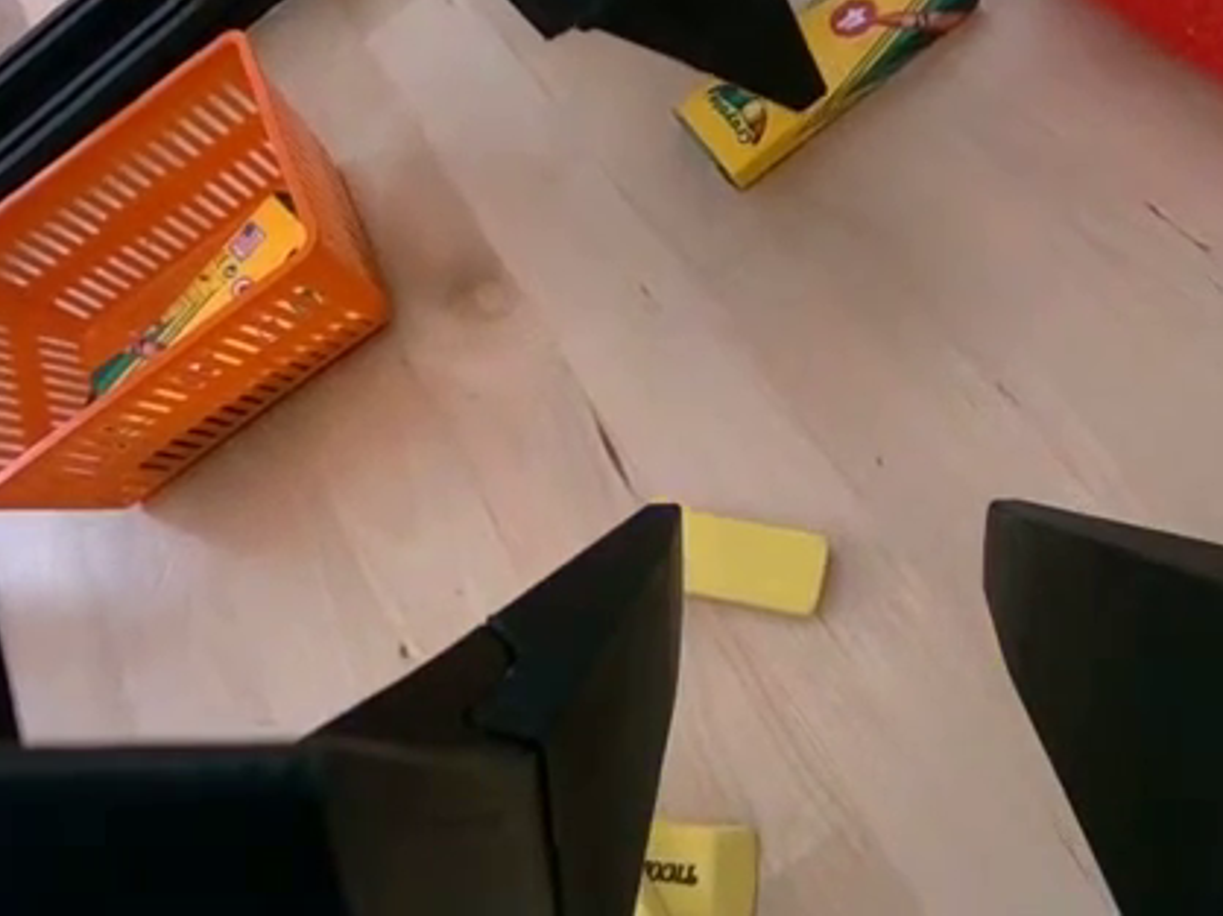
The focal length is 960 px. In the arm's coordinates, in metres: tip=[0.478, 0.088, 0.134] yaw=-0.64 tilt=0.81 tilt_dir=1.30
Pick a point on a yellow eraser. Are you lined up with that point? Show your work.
Yellow eraser: at (750, 563)
Spot straight below the gripper: (1004, 666)
Offset right in the image ≈ -0.062 m
Offset up in the image ≈ 0.028 m
Image right, in the arm's axes = (cos(yaw), sin(yaw)) = (cos(-0.64), sin(-0.64)) = (0.802, -0.597)
Image up, in the arm's axes = (-sin(yaw), cos(yaw)) = (0.597, 0.802)
Move = offset right · image right + offset up · image up = -0.062 · (0.802, -0.597) + 0.028 · (0.597, 0.802) = (-0.033, 0.059) m
Target = tip + move = (0.478, 0.088) + (-0.033, 0.059) = (0.445, 0.147) m
Distance to move = √((-0.033)² + 0.059²) = 0.068 m
Lined up (within 0.02 m)? 0.068 ≥ 0.02, so no
